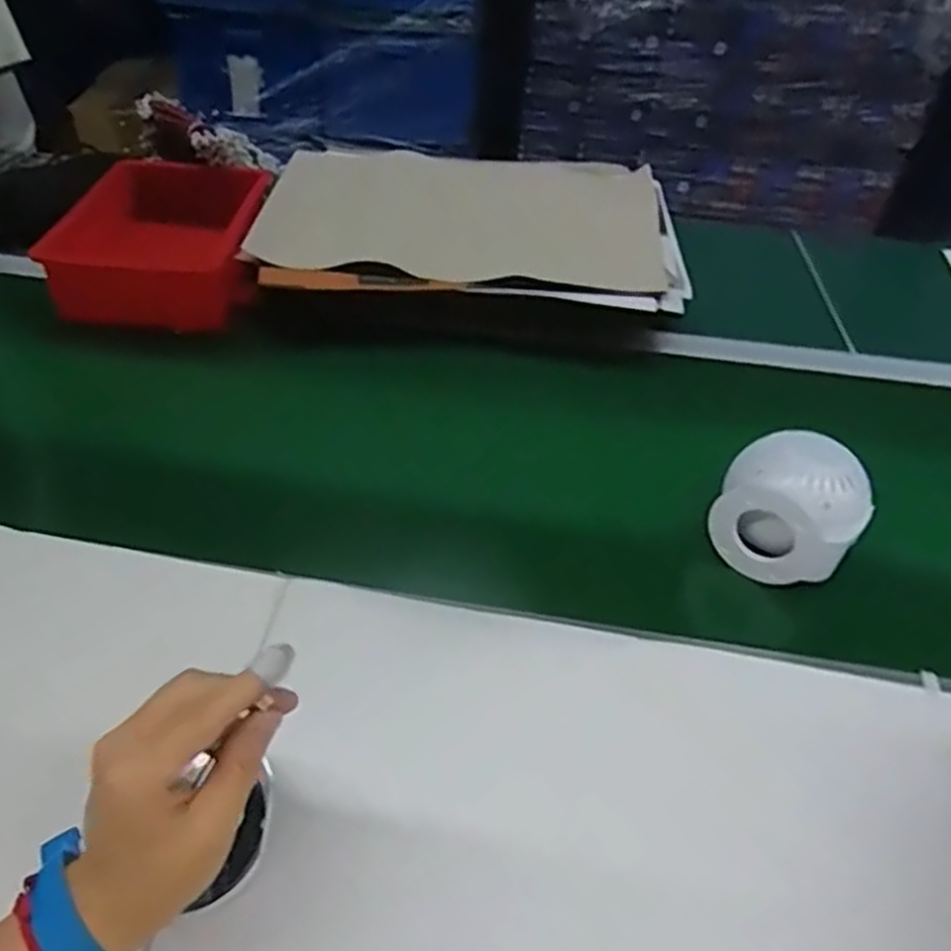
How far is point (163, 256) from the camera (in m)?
0.896
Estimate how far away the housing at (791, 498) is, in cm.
65.1
